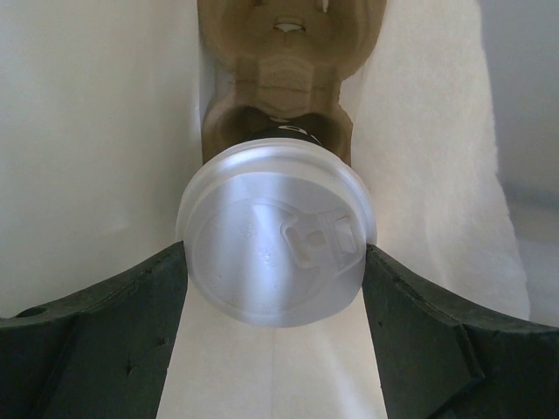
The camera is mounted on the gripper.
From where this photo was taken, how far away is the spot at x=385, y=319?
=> 10.9 centimeters
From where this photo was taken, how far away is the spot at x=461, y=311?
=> 7.5 centimeters
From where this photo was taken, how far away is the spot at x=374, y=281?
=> 12.2 centimeters
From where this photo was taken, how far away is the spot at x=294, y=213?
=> 13.3 centimeters
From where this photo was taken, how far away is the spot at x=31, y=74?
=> 18.8 centimeters
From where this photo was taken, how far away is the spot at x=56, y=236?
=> 22.2 centimeters
